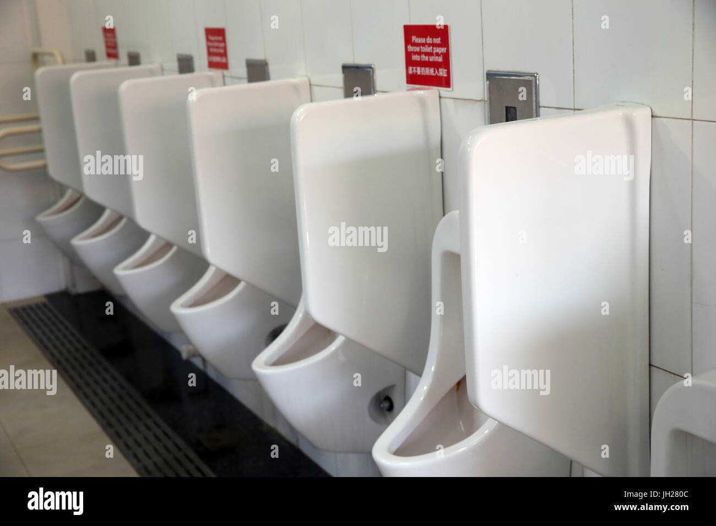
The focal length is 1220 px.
- length estimate for the white wall tile seen at (671, 245): 0.4 m
- the stainless steel flush plate seen at (512, 96) width: 0.1 m
- viewer distance to the stainless steel flush plate seen at (512, 96): 2.2 m
